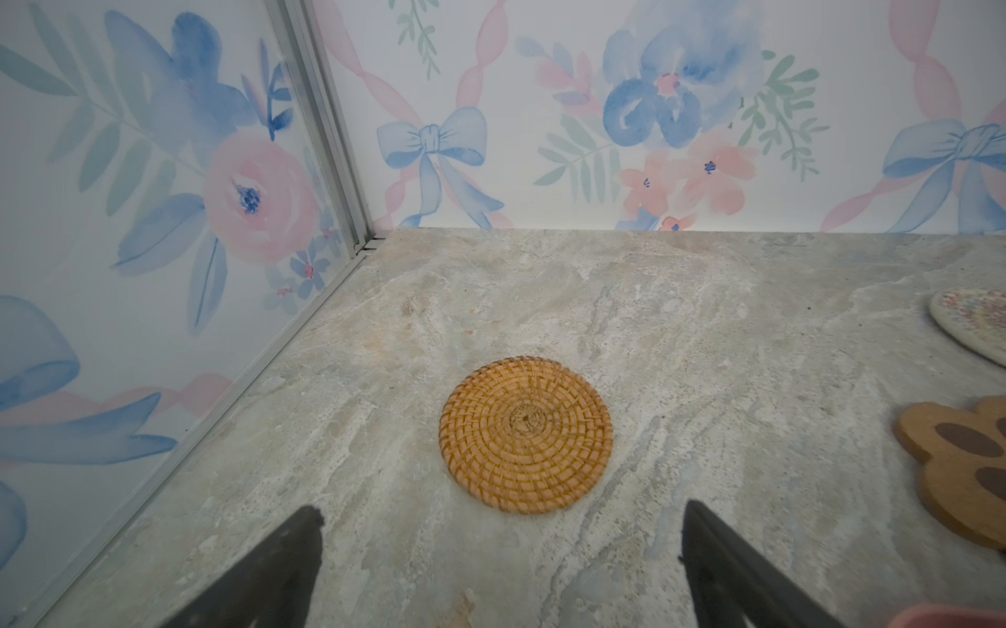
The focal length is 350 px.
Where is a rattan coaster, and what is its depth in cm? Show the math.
Position in the image: (525, 422)
Endpoints: (460, 483), (592, 387)
Span in the image = √((592 − 460)² + (483 − 387)²) = 163 px
True span ≈ 10.1 cm
Depth = focal length × true span / span in the image = 350 × 10.1 / 163 = 21.7 cm
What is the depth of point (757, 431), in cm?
20.7
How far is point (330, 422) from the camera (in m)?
0.236
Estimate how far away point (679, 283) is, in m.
0.325
